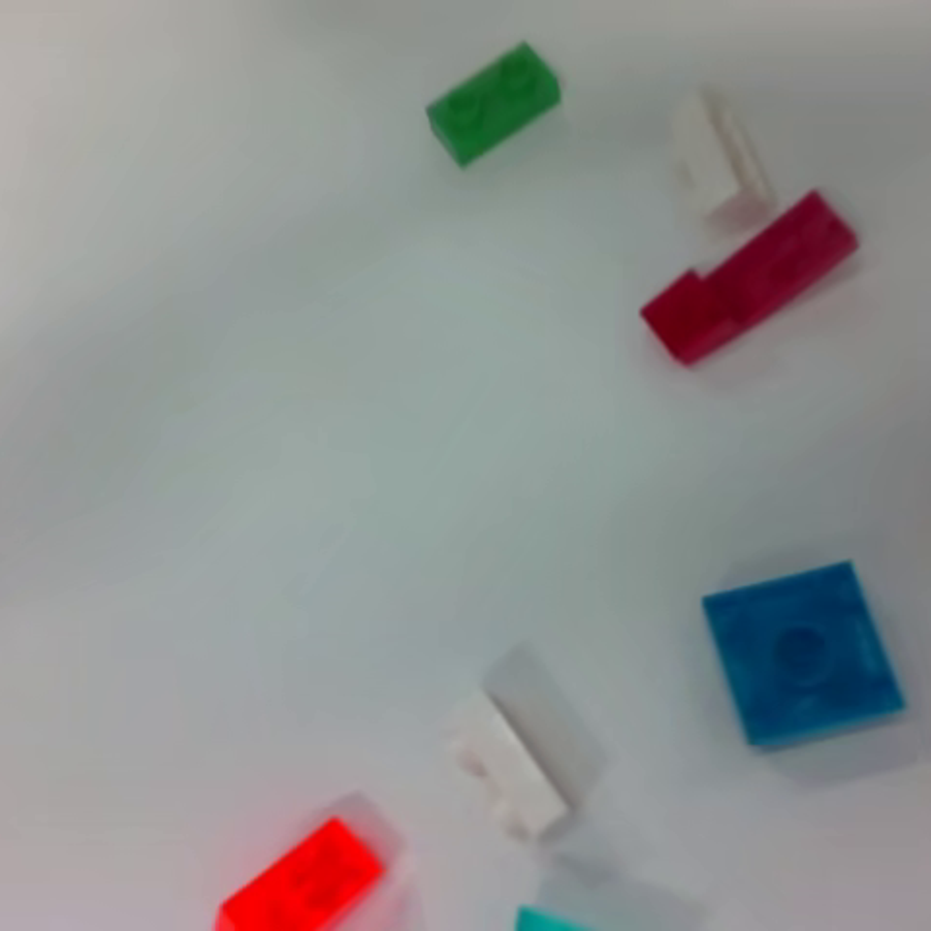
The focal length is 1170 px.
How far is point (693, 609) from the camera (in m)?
0.258
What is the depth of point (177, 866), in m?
0.261
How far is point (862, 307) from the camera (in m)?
0.275
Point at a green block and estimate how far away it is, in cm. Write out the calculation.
Pixel: (509, 92)
Opposite edges: (440, 140), (547, 67)
Size in pixels = sqrt((547 - 440)**2 + (140 - 67)**2) = 130 px
True size ~ 3.4 cm
Distance = focal length * true size / size in pixels = 1170 * 3.4 / 130 = 30.6 cm
